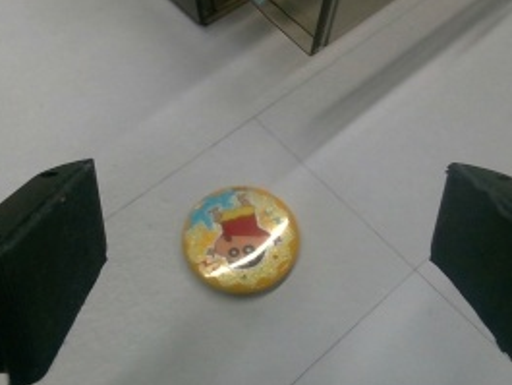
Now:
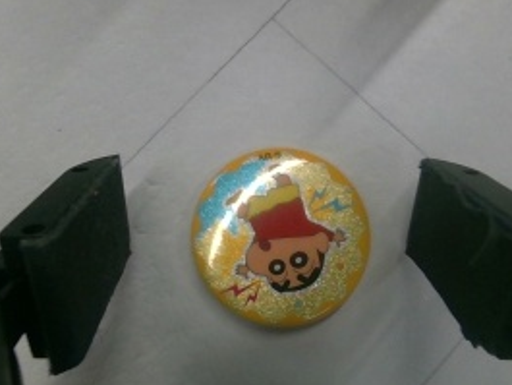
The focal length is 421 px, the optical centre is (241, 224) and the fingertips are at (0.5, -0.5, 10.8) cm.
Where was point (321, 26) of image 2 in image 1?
[284, 123]
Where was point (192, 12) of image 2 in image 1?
[205, 110]
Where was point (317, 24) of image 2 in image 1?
[281, 122]
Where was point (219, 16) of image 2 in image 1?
[221, 114]
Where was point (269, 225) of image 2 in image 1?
[232, 227]
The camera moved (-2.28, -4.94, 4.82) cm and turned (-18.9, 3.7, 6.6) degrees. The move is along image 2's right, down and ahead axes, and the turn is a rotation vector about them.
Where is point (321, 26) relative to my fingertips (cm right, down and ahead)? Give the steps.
Match in image 1: (284, 123)
Lens distortion: small
Without the rotation = (284, 123) rotated by (18.9, -3.7, -6.6) degrees = (238, -46)
Shift in x = 238 - 321 = -83 px
Pixels from centre = 238 - 241 = -3 px
Depth = (focal length * move right - pixels from centre * move ahead) / shift = (421 * (-2.28) - (-3) * 4.82) / (-83) = (-959.88 - (-14.46)) / (-83) = -945.42 / (-83) = 11.4 cm
Right of the camera = (x - centre x) * depth / focal length = (321 - 241) * 11.4 / 421 = 2.2 cm
Down from the camera = (y - centre y) * depth / focal length = (26 - 224) * 11.4 / 421 = -5.4 cm
Offset = (right, down, depth) - fingertips = (2.2, -5.4, 11.4) - (0.5, -0.5, 10.8) = (1.7, -4.9, 0.6) cm
If I closed now, would that point be between the fingertips? no
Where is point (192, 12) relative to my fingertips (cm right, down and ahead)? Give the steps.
Match in image 1: (205, 110)
Lens distortion: small
Without the rotation = (205, 110) rotated by (18.9, -3.7, -6.6) degrees = (145, -54)
Shift in y = -54 - 12 = -66 px
Pixels from centre = -54 - 224 = -278 px
Depth = (focal length * move down - pixels from centre * move ahead) / shift = (421 * (-4.94) - (-278) * 4.82) / (-66) = (-2079.74 - (-1339.96)) / (-66) = -739.78 / (-66) = 11.2 cm
Right of the camera = (x - centre x) * depth / focal length = (192 - 241) * 11.2 / 421 = -1.3 cm
Down from the camera = (y - centre y) * depth / focal length = (12 - 224) * 11.2 / 421 = -5.6 cm
Offset = (right, down, depth) - fingertips = (-1.3, -5.6, 11.2) - (0.5, -0.5, 10.8) = (-1.8, -5.1, 0.4) cm
If I closed now, would that point be between the fingertips? no
